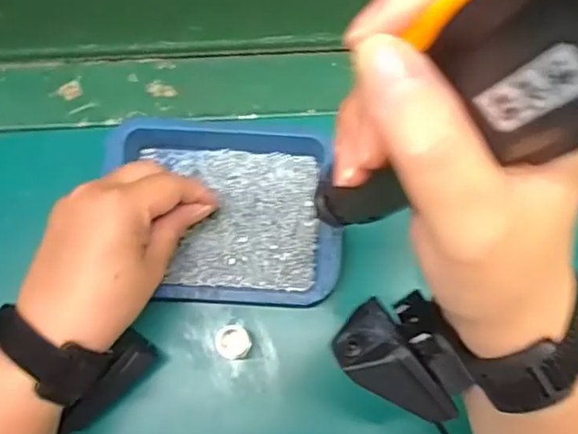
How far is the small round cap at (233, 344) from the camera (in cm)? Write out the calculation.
Edges: (213, 342), (252, 342)
Real size ≈ 2.5 cm
Apparent size = 252 − 213 = 39 px
Focal length ≈ 600 px
Distance = focal length × real size ÷ apparent size = 600 × 2.5 ÷ 39 = 38.5 cm
